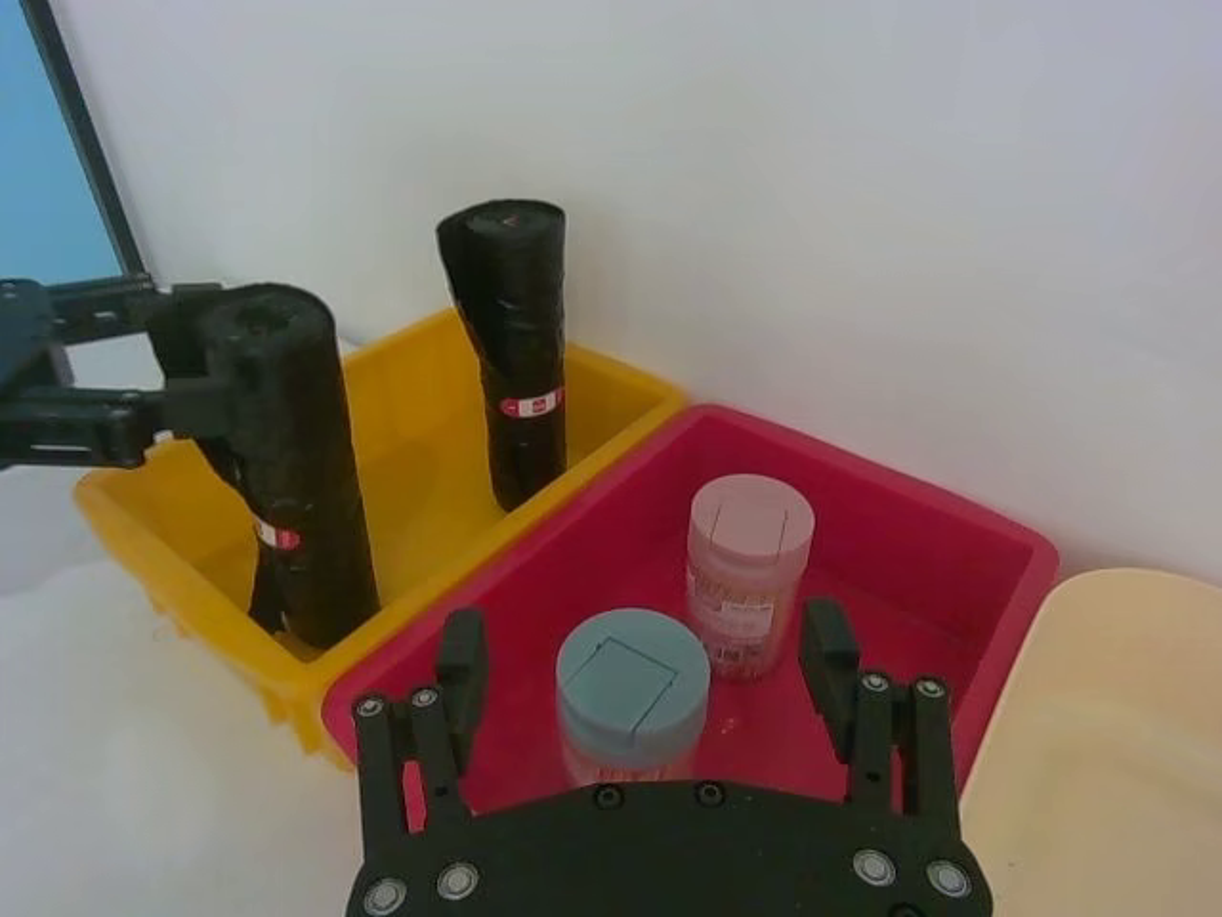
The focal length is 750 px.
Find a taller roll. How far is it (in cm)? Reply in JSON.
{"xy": [503, 247], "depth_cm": 30.9}
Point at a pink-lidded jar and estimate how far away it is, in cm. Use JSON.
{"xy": [753, 524], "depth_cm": 28.8}
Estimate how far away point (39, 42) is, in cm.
64.2
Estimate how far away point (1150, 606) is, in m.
0.278
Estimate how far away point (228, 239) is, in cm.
64.0
